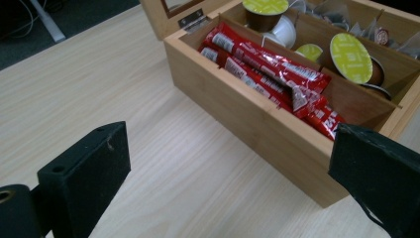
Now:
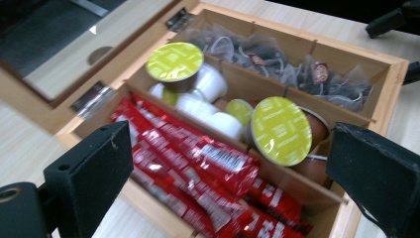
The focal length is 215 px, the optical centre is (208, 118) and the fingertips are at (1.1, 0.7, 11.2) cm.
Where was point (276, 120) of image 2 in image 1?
[348, 49]
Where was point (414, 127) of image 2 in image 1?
out of view
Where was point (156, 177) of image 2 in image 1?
[248, 70]
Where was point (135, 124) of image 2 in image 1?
[230, 38]
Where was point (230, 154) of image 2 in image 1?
[305, 70]
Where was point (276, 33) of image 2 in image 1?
[348, 2]
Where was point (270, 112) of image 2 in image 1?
[345, 42]
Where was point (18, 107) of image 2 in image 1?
[149, 7]
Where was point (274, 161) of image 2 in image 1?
[344, 75]
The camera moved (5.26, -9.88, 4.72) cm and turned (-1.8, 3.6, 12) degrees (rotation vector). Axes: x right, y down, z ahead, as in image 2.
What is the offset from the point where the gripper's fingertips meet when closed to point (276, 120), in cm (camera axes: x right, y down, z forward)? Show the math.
In image 1: (348, 49)
Lens distortion: small
With the camera's turn undone = (348, 49) rotated by (1.8, -3.6, -12) degrees = (314, 18)
Shift in y = 18 - 120 = -102 px
Pixels from centre = 18 - 118 = -100 px
Depth = (focal length * move down - pixels from centre * move ahead) / shift = (215 * (-9.88) - (-100) * 4.72) / (-102) = (-2124.2 - (-472)) / (-102) = -1652.2 / (-102) = 16.2 cm
Right of the camera = (x - centre x) * depth / focal length = (276 - 208) * 16.2 / 215 = 5.1 cm
Down from the camera = (y - centre y) * depth / focal length = (120 - 118) * 16.2 / 215 = 0.2 cm
From the fingertips = (right, down, depth) - fingertips = (5.1, 0.2, 16.2) - (1.1, 0.7, 11.2) = (4.0, -0.5, 5.0) cm
Would the fingertips close on that exact spot? no
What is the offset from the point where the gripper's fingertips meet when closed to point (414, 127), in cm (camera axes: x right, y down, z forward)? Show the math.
In image 1: out of view, so can't triangulate
Estimated depth ≈ 23.2 cm
Right of the camera ≈ 22.4 cm
Down from the camera ≈ 1.0 cm
From the fingertips = (right, down, depth) - fingertips = (22.4, 1.0, 23.2) - (1.1, 0.7, 11.2) = (21.3, 0.3, 12.0) cm
Would the fingertips close on that exact spot? no
